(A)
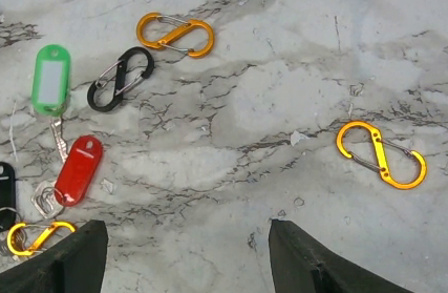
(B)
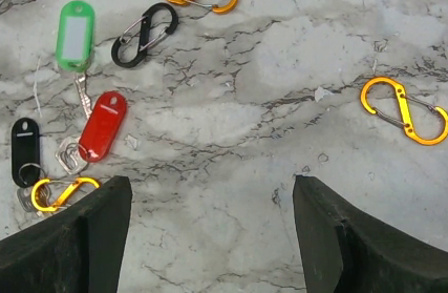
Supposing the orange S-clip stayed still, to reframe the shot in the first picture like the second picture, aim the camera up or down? down
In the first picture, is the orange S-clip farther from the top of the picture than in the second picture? yes
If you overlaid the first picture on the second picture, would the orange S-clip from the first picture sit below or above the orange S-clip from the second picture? below
